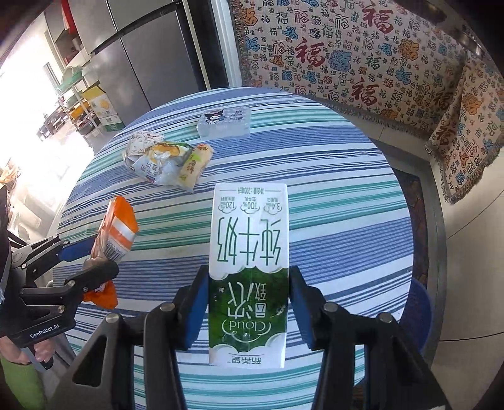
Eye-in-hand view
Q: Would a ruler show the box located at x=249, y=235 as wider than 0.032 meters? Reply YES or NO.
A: YES
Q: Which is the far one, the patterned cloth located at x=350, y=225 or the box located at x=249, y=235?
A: The patterned cloth
